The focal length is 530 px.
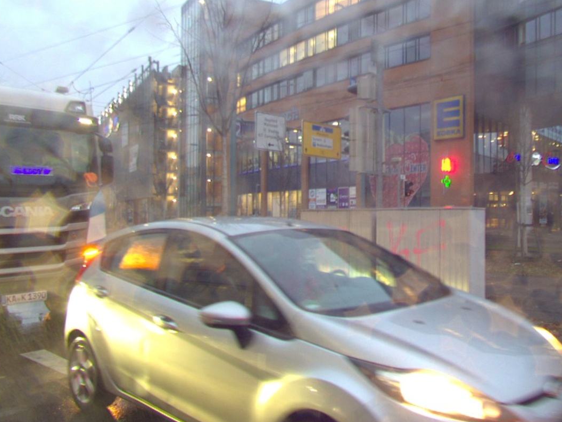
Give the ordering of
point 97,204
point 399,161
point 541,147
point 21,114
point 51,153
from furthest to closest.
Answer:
point 541,147 → point 399,161 → point 51,153 → point 97,204 → point 21,114

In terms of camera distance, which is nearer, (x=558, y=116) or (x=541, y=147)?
(x=541, y=147)

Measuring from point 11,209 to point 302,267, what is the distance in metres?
4.18

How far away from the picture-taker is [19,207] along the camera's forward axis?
6.60 m

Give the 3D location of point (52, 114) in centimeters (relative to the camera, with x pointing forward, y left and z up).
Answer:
(720, 298, 123)

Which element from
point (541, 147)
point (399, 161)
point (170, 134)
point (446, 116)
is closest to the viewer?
point (399, 161)

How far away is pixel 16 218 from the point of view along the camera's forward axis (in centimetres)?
666

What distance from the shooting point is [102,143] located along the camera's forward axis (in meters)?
7.84

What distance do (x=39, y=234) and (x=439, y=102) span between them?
120ft

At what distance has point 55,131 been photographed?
27.5 feet

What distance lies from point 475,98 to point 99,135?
38.4 m

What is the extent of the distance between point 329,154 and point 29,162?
27.4 m

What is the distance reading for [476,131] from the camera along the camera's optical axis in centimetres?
4195

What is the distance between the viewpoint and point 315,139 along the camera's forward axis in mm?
33278

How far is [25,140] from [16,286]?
2.20 metres

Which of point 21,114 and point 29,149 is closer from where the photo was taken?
point 21,114

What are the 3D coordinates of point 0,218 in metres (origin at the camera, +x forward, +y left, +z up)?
(6.52, 3.30, -0.08)

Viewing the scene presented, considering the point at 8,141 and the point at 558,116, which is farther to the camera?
the point at 558,116

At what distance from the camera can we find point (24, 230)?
6.71 meters

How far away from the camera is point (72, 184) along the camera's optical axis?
289 inches

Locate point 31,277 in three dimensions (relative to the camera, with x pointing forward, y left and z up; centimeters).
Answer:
(672, 302, -79)

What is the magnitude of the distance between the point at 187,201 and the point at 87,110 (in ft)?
206

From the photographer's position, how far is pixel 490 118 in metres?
43.7
